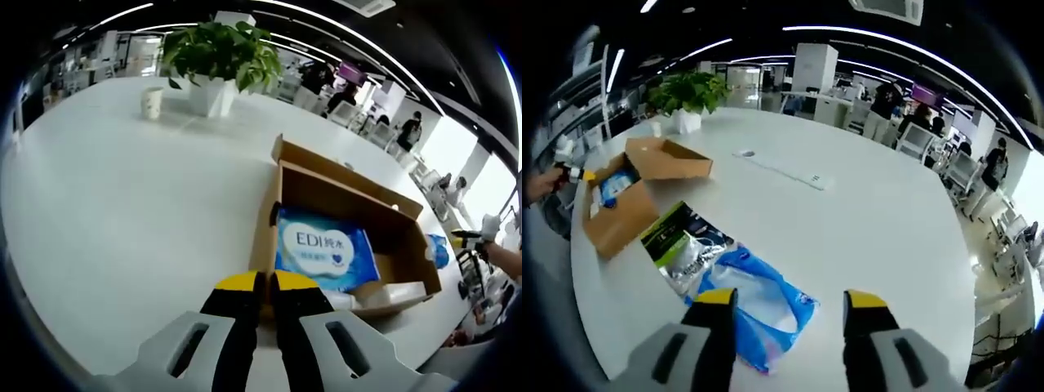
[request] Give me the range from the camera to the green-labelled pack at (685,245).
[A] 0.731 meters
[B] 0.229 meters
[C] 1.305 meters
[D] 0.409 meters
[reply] B
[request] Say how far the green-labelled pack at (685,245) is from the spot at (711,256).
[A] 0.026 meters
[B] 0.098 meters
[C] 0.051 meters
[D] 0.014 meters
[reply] C
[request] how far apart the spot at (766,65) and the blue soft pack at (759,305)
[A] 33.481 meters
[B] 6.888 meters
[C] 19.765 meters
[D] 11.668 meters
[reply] B
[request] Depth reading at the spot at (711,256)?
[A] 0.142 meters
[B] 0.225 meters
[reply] B
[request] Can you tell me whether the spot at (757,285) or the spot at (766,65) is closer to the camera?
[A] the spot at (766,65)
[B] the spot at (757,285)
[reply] B
